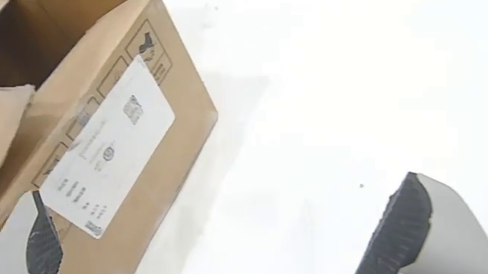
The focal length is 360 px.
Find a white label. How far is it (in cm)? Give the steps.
Pixel: (91, 180)
Opposite edges: (66, 219), (156, 84)
Size in the image = √((156 − 66)² + (219 − 84)²) = 162 px
Actual size ≈ 12.5 cm
Distance = focal length × actual size ÷ size in the image = 360 × 12.5 ÷ 162 = 27.8 cm
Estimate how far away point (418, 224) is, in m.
0.086
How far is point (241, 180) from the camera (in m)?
0.355
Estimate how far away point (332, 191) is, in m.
0.321
